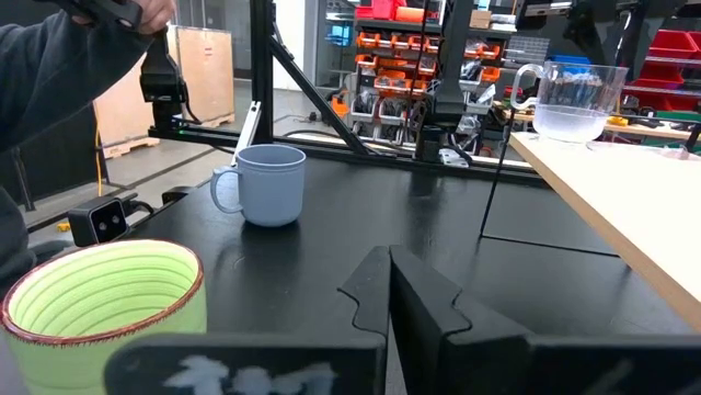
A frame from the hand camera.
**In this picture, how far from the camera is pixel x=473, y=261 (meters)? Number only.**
0.424

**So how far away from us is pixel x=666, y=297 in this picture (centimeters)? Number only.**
16.1

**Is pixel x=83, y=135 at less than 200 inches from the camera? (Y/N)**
Y

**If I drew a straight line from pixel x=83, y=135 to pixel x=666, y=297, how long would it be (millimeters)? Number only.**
3359

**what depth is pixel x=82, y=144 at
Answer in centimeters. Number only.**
266.7

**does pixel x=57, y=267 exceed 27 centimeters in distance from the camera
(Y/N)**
N

